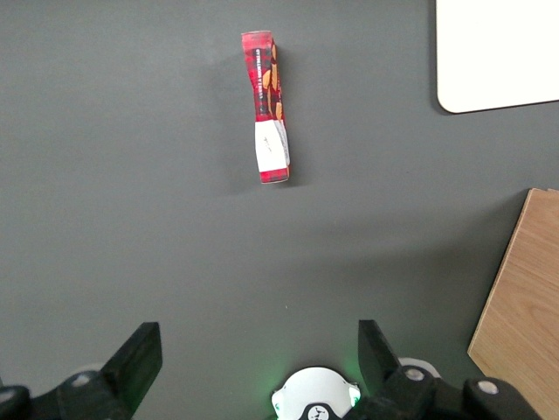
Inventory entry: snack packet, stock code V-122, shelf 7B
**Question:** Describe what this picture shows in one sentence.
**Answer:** A slim red and white packet lies on a plain grey surface, with a white flat object and a wood-grained piece at the right and black gripper parts along the bottom edge.

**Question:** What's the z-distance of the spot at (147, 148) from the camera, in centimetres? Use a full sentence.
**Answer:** Measured from the camera, the spot at (147, 148) is 59.7cm away.

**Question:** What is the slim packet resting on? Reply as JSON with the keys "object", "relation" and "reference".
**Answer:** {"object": "slim packet", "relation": "on", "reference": "grey surface"}

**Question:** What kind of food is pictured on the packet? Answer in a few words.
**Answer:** Almond-shaped nuts

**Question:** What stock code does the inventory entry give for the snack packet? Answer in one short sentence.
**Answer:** The stock code is V-122.

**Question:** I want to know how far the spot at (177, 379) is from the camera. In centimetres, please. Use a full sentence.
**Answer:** Looking through the camera, the spot at (177, 379) is about 72.7cm away.

